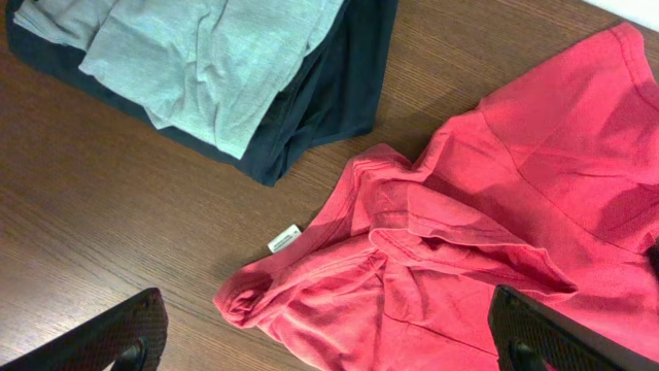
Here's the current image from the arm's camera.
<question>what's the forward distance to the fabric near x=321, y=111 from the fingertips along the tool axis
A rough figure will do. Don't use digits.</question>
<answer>twenty-one centimetres</answer>
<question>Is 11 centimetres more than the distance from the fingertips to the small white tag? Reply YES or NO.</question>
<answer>NO</answer>
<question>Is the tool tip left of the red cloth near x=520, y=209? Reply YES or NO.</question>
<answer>YES</answer>
